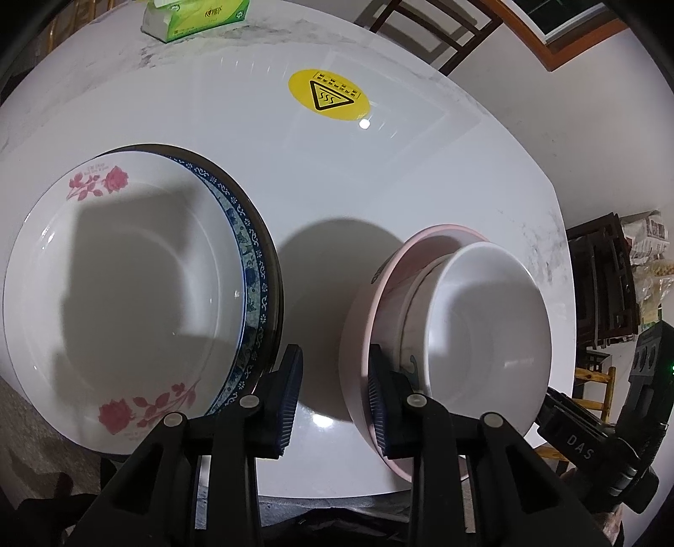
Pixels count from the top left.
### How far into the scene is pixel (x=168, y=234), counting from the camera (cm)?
About 13.2cm

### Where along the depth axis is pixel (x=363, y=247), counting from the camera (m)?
About 0.205m

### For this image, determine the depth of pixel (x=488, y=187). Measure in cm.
About 32.2cm

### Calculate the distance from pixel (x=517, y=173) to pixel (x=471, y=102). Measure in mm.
About 185mm

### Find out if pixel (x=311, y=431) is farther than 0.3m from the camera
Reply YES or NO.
NO

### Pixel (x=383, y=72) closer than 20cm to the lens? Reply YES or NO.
NO

